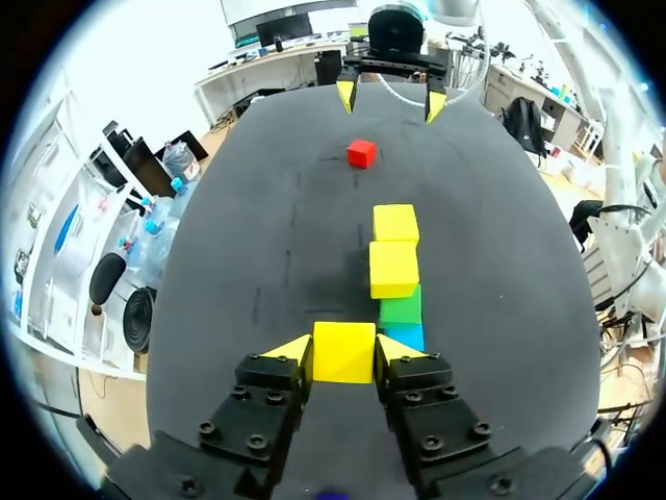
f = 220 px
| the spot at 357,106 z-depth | 0.414 m |
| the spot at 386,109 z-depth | 0.400 m |
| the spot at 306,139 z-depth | 0.363 m |
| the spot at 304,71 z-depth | 2.097 m |
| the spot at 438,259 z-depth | 0.229 m |
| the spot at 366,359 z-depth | 0.093 m |
